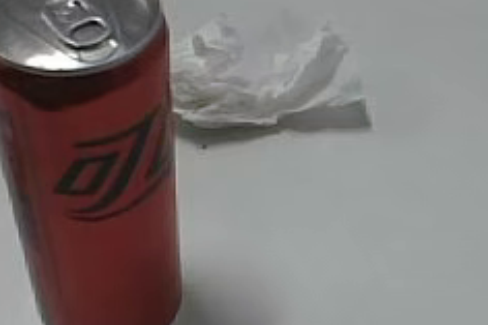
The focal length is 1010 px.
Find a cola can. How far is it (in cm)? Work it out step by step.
Location: (81, 166)
Opposite edges: (4, 174), (173, 132)
Size in the image = sqrt((173 - 4)^2 + (174 - 132)^2) = 174 px
Real size: about 5.4 cm
Distance = focal length * real size / size in the image = 1010 * 5.4 / 174 = 31.3 cm
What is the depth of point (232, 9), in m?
0.52
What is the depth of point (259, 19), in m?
0.51
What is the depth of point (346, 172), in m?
0.45
